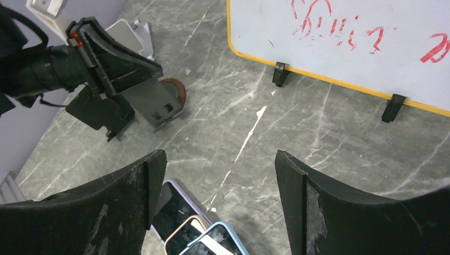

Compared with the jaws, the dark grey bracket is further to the left in the image.
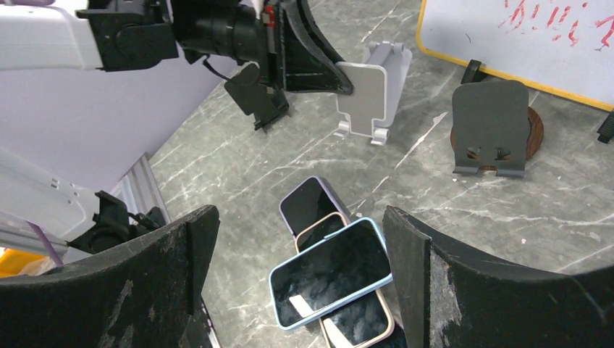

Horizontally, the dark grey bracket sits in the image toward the right.
